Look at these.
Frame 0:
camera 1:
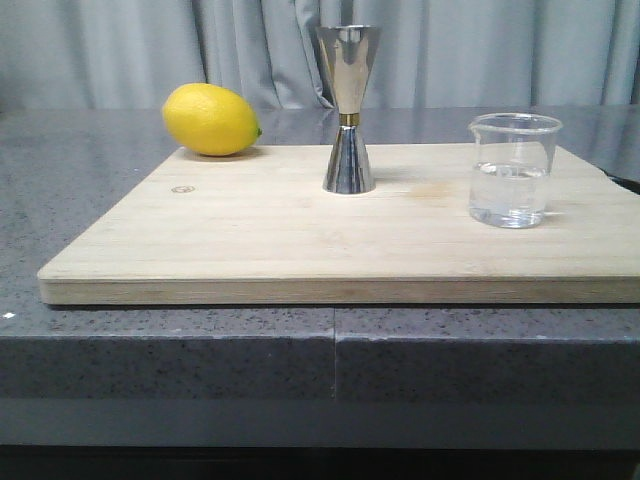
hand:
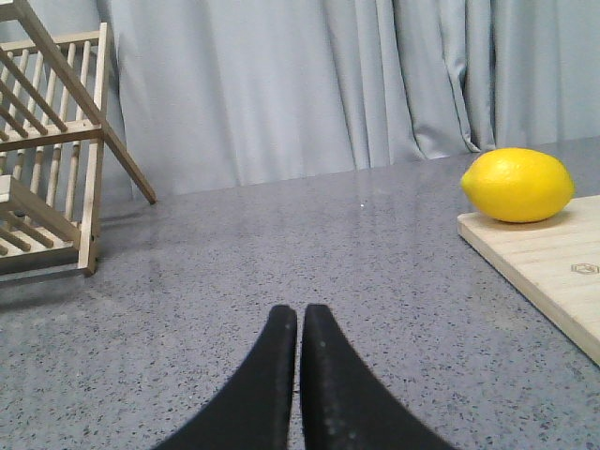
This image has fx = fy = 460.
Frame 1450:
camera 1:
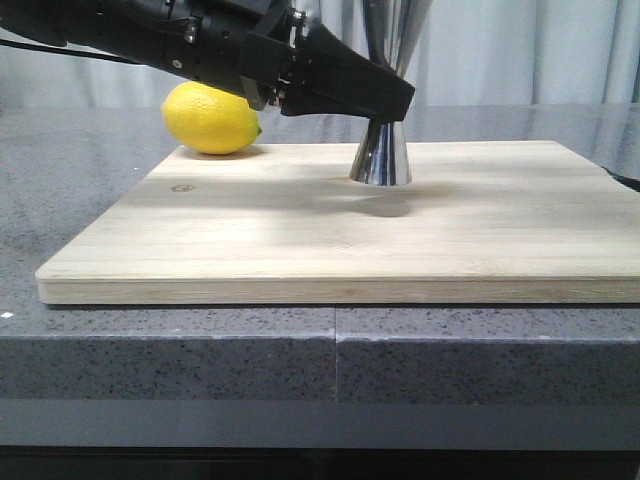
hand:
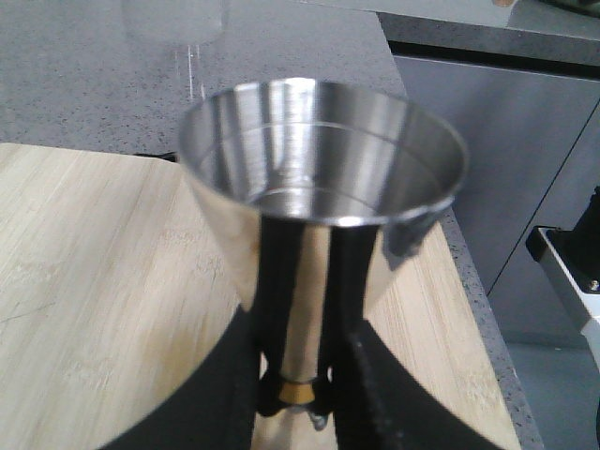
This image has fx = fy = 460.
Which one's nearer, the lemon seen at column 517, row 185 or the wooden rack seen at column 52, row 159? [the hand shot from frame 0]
The lemon
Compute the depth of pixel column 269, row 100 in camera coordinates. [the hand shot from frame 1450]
4.1 inches
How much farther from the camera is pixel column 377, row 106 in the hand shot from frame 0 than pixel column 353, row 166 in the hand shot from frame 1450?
24.7 inches
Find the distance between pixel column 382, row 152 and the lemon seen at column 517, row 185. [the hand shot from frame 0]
15.7 inches
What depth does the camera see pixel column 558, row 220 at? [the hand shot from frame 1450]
37.8 inches
